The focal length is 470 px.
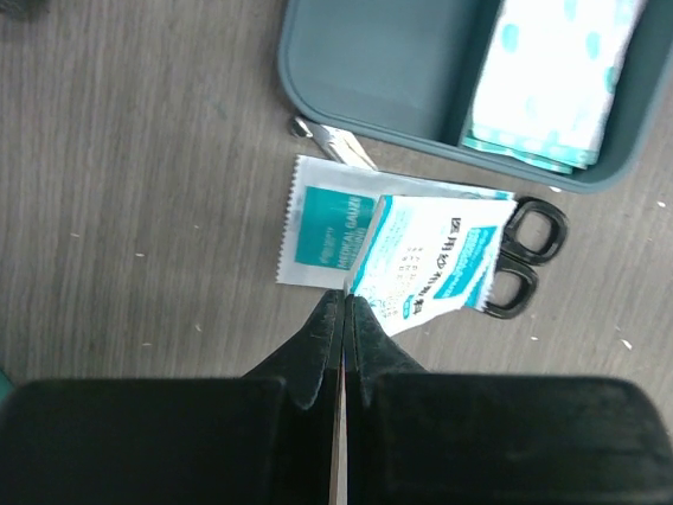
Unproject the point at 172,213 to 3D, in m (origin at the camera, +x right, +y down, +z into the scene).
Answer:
(-0.071, -0.017, 0.203)

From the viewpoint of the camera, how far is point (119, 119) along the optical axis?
0.626 ft

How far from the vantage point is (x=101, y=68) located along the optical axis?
0.607 feet

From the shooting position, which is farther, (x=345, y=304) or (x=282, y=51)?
(x=282, y=51)

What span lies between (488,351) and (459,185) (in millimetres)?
91

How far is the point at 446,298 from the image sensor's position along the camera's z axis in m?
0.202

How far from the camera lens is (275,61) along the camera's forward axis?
192 millimetres

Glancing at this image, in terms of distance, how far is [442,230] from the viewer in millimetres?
167

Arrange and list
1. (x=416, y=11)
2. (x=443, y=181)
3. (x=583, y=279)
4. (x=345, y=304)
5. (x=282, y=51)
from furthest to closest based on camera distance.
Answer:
(x=583, y=279) > (x=443, y=181) > (x=416, y=11) > (x=282, y=51) > (x=345, y=304)

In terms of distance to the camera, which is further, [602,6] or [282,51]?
[602,6]

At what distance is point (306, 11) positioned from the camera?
0.615 feet

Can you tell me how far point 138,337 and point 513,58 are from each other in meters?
0.208

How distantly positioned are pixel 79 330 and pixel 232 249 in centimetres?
7.8

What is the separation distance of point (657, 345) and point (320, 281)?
19.6 cm

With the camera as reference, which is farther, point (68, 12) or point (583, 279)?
point (583, 279)

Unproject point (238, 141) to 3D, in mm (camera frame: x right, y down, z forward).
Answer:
(-42, -47, 199)

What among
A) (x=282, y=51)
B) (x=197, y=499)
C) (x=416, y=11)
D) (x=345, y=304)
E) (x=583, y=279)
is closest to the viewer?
(x=197, y=499)

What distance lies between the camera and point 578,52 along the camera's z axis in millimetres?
198

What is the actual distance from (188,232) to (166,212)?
13 millimetres

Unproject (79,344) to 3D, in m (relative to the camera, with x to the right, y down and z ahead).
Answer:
(-0.117, 0.042, 0.214)

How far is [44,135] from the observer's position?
0.189m

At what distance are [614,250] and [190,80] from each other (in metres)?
0.221

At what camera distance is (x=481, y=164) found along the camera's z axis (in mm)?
187
